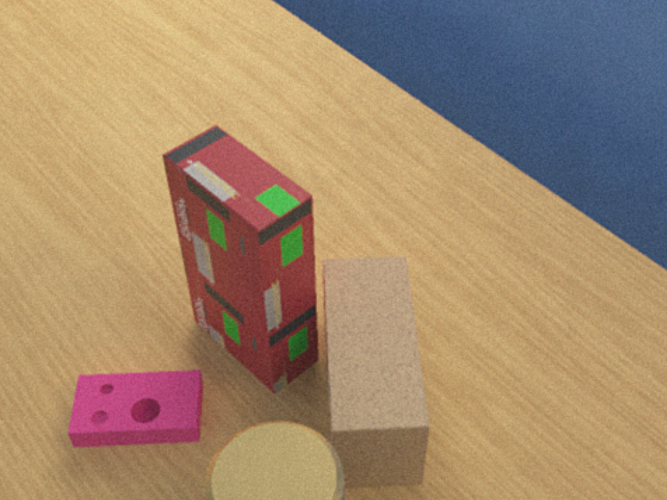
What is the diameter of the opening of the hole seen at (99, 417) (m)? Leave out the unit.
0.011
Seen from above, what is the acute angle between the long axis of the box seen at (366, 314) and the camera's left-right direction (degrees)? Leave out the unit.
87
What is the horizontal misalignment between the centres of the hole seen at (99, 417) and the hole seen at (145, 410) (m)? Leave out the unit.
0.031
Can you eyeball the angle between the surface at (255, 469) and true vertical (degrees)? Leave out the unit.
90
